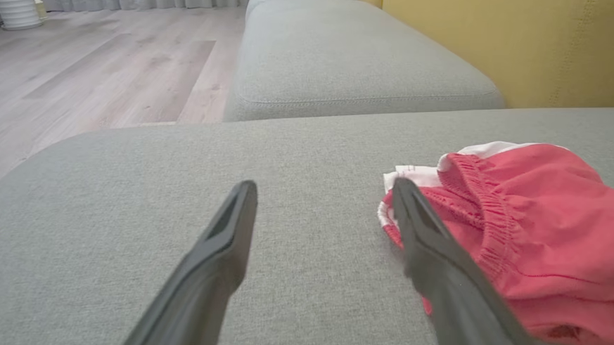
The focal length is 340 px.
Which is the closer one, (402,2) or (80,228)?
(80,228)

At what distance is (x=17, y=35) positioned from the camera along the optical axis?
2.515 m

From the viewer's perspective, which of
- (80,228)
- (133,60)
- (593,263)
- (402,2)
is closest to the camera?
(593,263)

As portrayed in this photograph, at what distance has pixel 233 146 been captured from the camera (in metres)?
0.403

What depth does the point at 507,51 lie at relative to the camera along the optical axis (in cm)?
70.8

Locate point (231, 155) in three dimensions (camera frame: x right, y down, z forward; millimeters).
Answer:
(-82, -19, 380)

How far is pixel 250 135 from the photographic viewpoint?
0.430 meters

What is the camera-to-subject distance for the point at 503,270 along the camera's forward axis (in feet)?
0.636

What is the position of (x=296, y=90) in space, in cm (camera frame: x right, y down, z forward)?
(-2.0, -15.3, 63.2)

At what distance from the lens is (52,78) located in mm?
1702

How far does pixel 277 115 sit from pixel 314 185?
31.9cm

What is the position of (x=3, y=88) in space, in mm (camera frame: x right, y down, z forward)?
(-1421, -392, 1602)

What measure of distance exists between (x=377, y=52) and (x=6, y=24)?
327.4 cm

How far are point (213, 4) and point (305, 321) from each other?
382.2cm

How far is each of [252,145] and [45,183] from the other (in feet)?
0.710

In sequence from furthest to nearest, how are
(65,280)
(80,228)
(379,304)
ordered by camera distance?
(80,228)
(65,280)
(379,304)

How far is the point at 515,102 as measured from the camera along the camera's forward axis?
701 millimetres

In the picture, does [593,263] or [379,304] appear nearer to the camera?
[593,263]

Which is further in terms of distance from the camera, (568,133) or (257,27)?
(257,27)

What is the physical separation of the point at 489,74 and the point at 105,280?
833mm

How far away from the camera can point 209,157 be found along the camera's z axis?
0.380 metres

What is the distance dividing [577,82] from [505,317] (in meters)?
0.731

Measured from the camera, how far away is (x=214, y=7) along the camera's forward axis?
3415mm
